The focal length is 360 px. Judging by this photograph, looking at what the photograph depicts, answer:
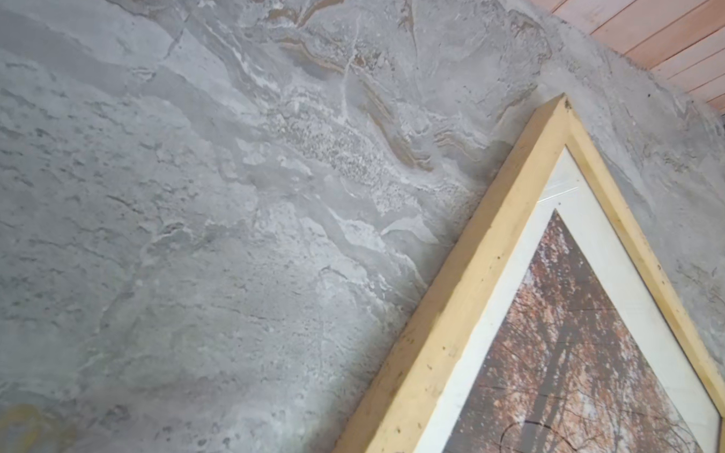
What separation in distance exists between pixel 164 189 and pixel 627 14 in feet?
1.385

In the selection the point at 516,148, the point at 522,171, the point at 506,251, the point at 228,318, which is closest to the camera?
the point at 228,318

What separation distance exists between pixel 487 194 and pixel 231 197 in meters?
0.150

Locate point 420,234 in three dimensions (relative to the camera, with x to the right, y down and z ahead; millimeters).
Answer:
(29, 5, 191)

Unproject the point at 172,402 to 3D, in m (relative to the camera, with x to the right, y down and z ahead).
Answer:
(-0.063, 0.055, 0.111)

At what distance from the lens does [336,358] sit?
0.147 m

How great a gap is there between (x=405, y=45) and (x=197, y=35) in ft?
0.378

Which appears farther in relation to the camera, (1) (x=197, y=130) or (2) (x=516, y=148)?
(2) (x=516, y=148)

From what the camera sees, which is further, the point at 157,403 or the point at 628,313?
the point at 628,313

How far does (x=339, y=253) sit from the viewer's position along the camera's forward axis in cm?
16.0

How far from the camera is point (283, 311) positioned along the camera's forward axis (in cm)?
14.0

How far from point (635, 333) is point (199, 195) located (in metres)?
0.316

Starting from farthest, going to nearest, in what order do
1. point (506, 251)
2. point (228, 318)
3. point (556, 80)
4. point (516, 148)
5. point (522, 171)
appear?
point (556, 80)
point (516, 148)
point (522, 171)
point (506, 251)
point (228, 318)

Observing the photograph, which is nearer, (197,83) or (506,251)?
(197,83)

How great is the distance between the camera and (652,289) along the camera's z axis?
30.0 cm

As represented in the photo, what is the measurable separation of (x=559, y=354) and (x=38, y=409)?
24.9 centimetres

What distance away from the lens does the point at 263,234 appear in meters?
0.143

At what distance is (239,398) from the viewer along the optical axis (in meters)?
0.122

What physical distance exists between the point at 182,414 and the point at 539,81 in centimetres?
31.3

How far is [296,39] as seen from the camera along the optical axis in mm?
175

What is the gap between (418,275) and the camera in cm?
18.3

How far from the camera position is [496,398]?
0.181 meters

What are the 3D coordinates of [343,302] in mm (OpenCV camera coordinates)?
(-9, 32, 155)
